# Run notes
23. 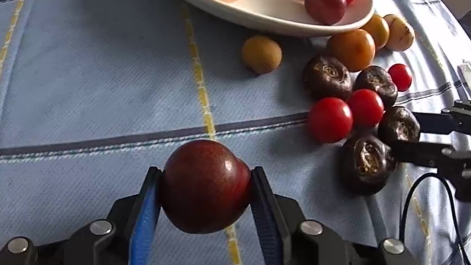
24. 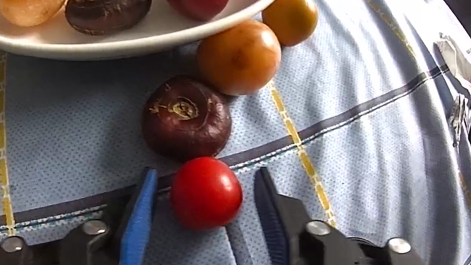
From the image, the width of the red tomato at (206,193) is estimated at 0.03 m.
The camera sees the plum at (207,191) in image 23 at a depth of 0.10 m.
